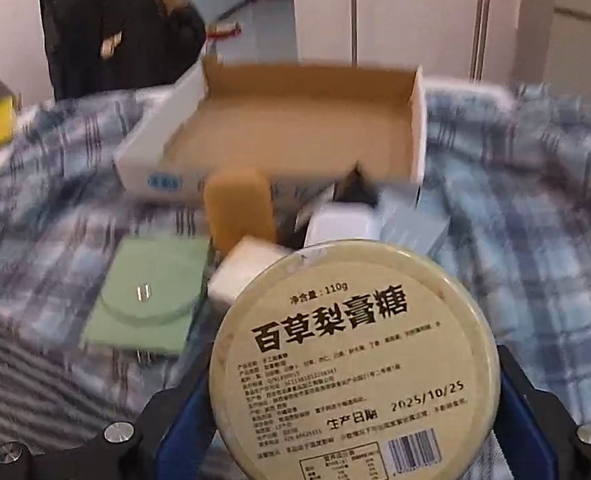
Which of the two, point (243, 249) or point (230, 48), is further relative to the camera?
point (230, 48)

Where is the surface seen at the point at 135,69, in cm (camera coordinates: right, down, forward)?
(-60.5, -61.9, 136.1)

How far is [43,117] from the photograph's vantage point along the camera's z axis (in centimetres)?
44.8

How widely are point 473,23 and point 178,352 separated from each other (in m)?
1.69

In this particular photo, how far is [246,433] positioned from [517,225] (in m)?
0.26

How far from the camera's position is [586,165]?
25.8cm

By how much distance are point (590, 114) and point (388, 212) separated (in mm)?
274

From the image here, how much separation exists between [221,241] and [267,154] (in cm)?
12.2

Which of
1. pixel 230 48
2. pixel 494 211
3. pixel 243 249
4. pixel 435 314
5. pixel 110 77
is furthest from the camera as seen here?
pixel 230 48

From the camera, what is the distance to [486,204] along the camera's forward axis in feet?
0.97

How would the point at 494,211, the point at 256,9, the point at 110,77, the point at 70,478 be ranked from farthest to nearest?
the point at 256,9
the point at 110,77
the point at 494,211
the point at 70,478

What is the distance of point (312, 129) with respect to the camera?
1.256ft

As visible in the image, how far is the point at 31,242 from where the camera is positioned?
12.71 inches

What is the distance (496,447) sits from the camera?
16.8 centimetres

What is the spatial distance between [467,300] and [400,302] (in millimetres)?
15

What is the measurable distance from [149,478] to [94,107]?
520 mm

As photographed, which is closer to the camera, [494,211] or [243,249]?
[243,249]

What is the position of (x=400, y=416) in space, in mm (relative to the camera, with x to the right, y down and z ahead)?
(21, 37, 80)

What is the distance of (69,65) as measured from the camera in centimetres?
132.0

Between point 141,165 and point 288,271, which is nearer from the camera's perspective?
point 288,271

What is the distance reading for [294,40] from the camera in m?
2.80

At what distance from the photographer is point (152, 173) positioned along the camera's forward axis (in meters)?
0.31

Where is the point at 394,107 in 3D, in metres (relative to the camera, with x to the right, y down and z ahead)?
(0.099, -0.135, 0.399)
